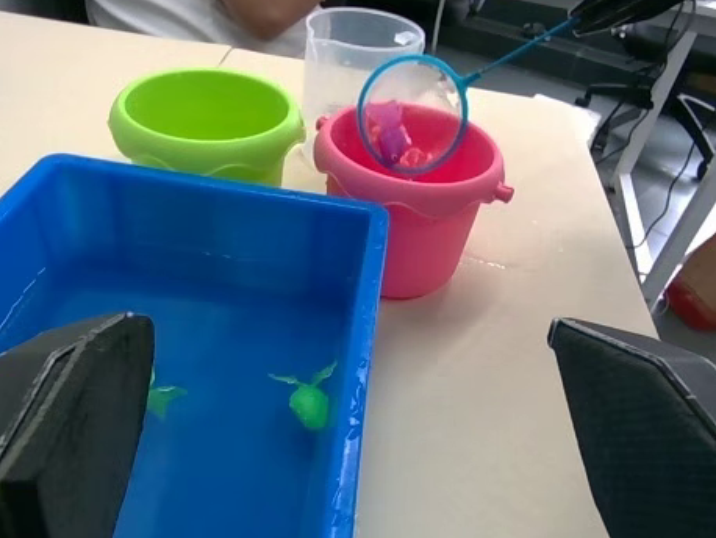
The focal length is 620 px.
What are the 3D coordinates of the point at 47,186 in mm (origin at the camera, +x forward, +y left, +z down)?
(314, 160, -42)

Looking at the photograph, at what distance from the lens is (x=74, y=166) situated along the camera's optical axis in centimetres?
32.1

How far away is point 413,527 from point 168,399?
12.6 centimetres

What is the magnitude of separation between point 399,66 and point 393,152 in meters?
0.059

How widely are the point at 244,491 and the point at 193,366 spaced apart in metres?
0.078

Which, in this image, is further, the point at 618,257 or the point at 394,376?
the point at 618,257

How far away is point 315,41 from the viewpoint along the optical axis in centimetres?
46.7

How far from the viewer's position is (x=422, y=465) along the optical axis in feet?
0.949

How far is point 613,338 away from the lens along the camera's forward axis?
0.083 metres

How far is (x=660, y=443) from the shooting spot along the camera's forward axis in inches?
2.73

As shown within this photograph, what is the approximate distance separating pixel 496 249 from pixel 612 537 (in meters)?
0.378

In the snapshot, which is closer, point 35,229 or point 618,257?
point 35,229

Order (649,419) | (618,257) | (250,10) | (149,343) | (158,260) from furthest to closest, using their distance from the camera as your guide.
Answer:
(250,10) → (618,257) → (158,260) → (149,343) → (649,419)

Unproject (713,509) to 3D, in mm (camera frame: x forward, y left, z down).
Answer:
(61, -35, 24)

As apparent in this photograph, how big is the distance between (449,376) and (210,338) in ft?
0.430

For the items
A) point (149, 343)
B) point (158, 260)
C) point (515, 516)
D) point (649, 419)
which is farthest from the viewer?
point (158, 260)

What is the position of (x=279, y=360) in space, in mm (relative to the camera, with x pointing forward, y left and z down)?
(317, 41, 47)

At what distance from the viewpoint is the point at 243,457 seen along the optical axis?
10.43 inches

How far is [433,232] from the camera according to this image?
0.350 meters

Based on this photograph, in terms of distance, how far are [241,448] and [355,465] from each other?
8.6 centimetres

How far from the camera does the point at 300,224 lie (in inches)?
12.92

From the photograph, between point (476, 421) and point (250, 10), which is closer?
point (476, 421)

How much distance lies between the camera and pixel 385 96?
41.9 centimetres
